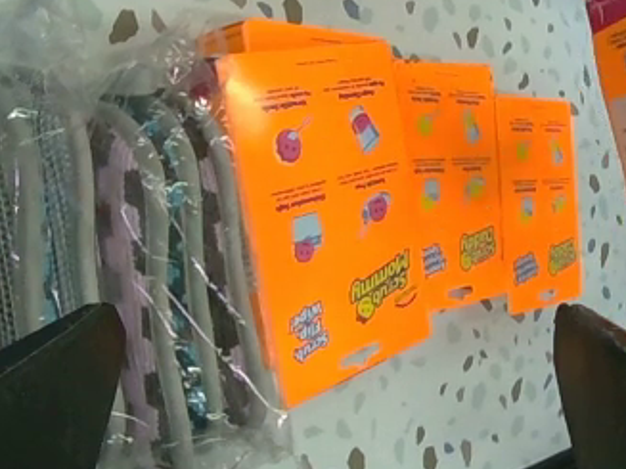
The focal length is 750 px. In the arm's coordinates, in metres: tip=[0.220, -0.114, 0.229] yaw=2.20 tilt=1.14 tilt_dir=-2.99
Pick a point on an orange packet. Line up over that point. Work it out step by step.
Orange packet: at (540, 232)
Spot straight below the gripper: (61, 294)
Gap right in the image ≈ 0.369 m
Gap up in the image ≈ 0.033 m
Image right, in the arm's axes = (cos(yaw), sin(yaw)) = (cos(2.20), sin(2.20)) = (-0.589, 0.808)
Image up, in the arm's axes = (-sin(yaw), cos(yaw)) = (-0.808, -0.589)
Move = gap right × image right + gap up × image up = 0.369 × (-0.589, 0.808) + 0.033 × (-0.808, -0.589) = (-0.244, 0.279) m
Target = tip + move = (0.220, -0.114) + (-0.244, 0.279) = (-0.024, 0.165) m
Length of the move = √((-0.244)² + 0.279²) = 0.371 m
Lined up to begin with (within 0.02 m)? 0.371 ≥ 0.02, so no
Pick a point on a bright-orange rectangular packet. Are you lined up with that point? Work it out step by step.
Bright-orange rectangular packet: at (314, 123)
Spot straight below the gripper: (61, 294)
Gap right in the image ≈ 0.112 m
Gap up in the image ≈ 0.072 m
Image right, in the arm's axes = (cos(yaw), sin(yaw)) = (cos(2.20), sin(2.20)) = (-0.589, 0.808)
Image up, in the arm's axes = (-sin(yaw), cos(yaw)) = (-0.808, -0.589)
Move = gap right × image right + gap up × image up = 0.112 × (-0.589, 0.808) + 0.072 × (-0.808, -0.589) = (-0.124, 0.048) m
Target = tip + move = (0.220, -0.114) + (-0.124, 0.048) = (0.096, -0.066) m
Length of the move = √((-0.124)² + 0.048²) = 0.133 m
Lined up (within 0.02 m)? 0.133 ≥ 0.02, so no
